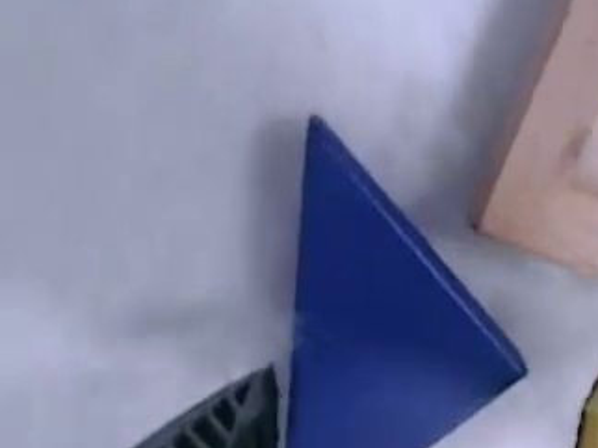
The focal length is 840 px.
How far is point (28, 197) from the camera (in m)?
0.128
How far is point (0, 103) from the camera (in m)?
0.124
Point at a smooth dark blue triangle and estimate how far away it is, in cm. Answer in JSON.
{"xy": [402, 355], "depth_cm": 11.9}
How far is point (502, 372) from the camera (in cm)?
11.9
